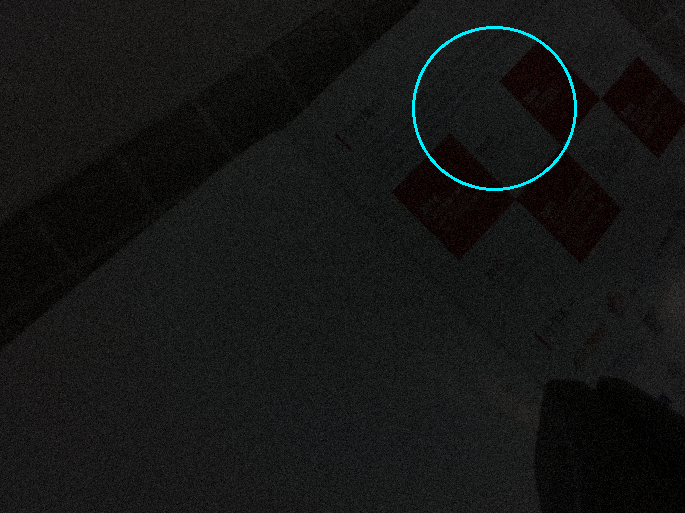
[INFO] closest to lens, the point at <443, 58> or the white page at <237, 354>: white page at <237, 354>
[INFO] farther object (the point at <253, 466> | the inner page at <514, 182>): inner page at <514, 182>
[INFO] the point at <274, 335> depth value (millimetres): 310
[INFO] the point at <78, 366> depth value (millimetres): 279
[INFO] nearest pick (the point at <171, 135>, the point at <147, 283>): point at <147, 283>
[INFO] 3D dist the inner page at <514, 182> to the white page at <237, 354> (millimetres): 194
